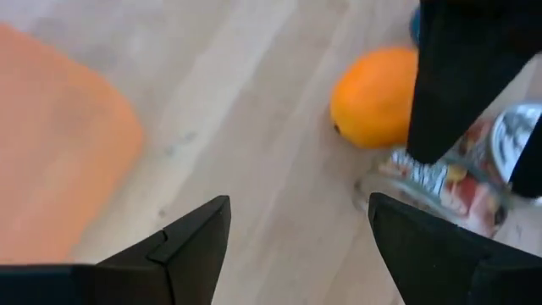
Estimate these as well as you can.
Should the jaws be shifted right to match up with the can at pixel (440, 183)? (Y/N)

Y

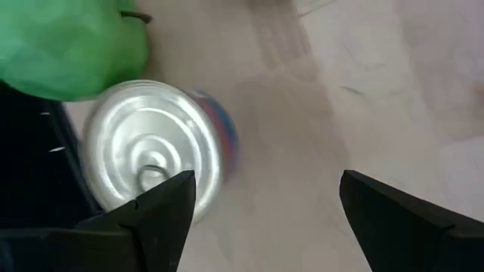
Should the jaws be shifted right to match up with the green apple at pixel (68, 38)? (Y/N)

N

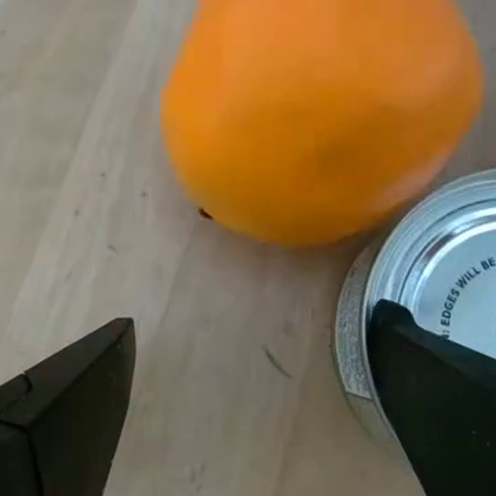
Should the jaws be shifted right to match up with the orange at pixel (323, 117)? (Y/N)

Y

